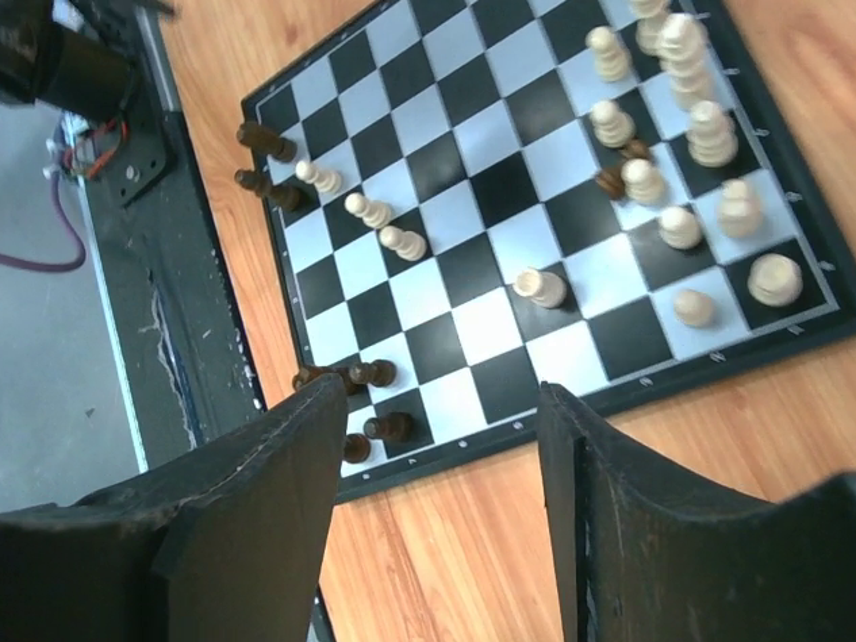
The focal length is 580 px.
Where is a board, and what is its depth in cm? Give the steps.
Pixel: (433, 104)
Edges: (281, 279), (781, 115)
Size in pixels = √((781 - 281)² + (279 - 115)²) = 526 px
True size ≈ 28.3 cm
Distance from the camera = focal length · true size / size in pixels = 580 · 28.3 / 526 = 31.2 cm
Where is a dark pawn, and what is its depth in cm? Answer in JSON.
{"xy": [390, 429], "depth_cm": 30.2}
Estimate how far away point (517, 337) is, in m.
0.289
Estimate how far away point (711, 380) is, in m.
0.249
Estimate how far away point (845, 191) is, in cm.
24.5
